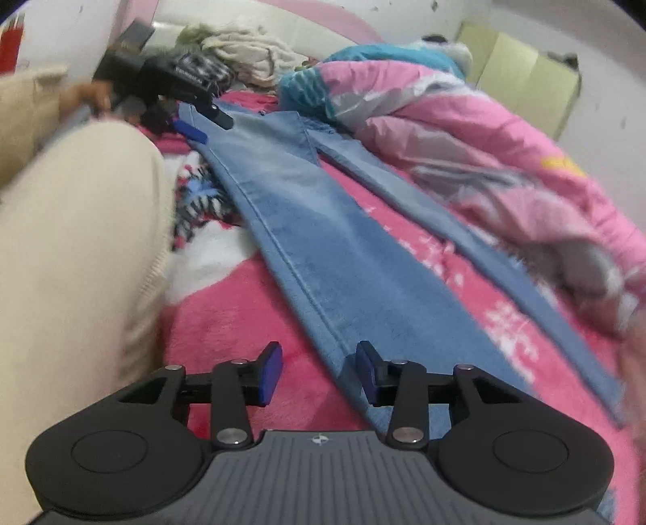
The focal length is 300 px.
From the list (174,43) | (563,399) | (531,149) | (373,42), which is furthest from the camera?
(373,42)

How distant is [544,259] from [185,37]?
1.24 meters

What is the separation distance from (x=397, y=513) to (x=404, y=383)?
0.153 ft

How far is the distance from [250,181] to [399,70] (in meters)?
0.54

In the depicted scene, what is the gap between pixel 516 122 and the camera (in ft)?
1.62

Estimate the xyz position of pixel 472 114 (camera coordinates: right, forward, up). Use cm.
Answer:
(32.3, 52.4, 35.0)

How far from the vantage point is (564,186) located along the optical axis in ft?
1.54

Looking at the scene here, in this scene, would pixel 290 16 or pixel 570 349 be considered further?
pixel 290 16

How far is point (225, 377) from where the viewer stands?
3.26 inches

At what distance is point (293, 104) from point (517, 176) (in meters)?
0.56

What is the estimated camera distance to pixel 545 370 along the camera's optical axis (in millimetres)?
218

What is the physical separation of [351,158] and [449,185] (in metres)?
0.23

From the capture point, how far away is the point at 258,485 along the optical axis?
44 millimetres

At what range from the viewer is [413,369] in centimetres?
9.0

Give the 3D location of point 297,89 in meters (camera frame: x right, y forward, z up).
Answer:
(-0.053, 0.636, 0.458)

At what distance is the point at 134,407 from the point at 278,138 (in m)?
0.44

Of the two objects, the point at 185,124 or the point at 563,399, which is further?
the point at 185,124

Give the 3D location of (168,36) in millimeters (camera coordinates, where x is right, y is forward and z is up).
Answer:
(-533, 724, 854)

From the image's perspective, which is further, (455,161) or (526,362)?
(455,161)

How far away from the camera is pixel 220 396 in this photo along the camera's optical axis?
0.237 feet

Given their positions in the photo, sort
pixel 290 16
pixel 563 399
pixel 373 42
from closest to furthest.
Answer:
pixel 563 399
pixel 290 16
pixel 373 42

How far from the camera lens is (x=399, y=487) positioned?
43mm

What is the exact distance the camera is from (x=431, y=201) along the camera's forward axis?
1.628 ft
